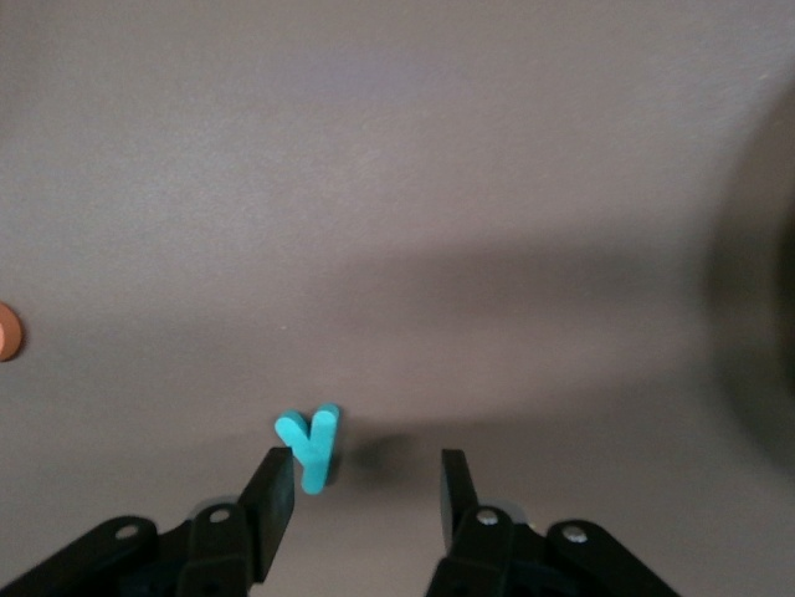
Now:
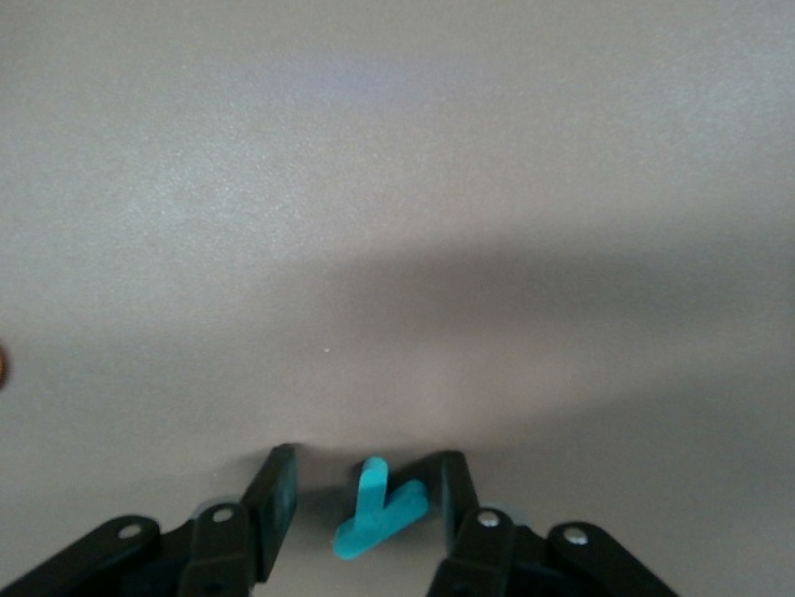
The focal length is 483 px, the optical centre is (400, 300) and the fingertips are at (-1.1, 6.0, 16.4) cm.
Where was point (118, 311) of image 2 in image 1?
[115, 292]
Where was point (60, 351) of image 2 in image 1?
[68, 323]
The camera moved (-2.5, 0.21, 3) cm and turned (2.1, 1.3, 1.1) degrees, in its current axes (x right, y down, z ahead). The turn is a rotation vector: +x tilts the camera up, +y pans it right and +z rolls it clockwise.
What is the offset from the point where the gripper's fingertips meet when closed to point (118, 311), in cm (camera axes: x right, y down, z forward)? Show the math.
Same point in image 1: (115, 292)
Lens distortion: small, but the parallax is too slight for a reliable depth
Estimated depth ≈ 15.3 cm
Right of the camera = (x − centre x) × depth / focal length = (118 − 400) × 15.3 / 483 = -8.9 cm
Down from the camera = (y − centre y) × depth / focal length = (311 − 300) × 15.3 / 483 = 0.3 cm
Offset = (right, down, depth) − fingertips = (-8.9, 0.3, 15.3) − (-1.1, 6.0, 16.4) = (-7.8, -5.7, -1.1) cm
Between the fingers? no
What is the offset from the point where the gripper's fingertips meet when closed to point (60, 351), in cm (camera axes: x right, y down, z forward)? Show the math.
Same point in image 1: (68, 323)
Lens distortion: small
Corrected for the turn = (68, 323) rotated by (-2.1, -1.3, -1.1) degrees = (51, 348)
Parallax in x = 51 − 60 = -9 px, too small to triangulate
Estimated depth ≈ 15.6 cm
Right of the camera ≈ -11.2 cm
Down from the camera ≈ 1.7 cm
Offset = (right, down, depth) − fingertips = (-11.2, 1.7, 15.6) − (-1.1, 6.0, 16.4) = (-10.1, -4.3, -0.8) cm
Between the fingers? no
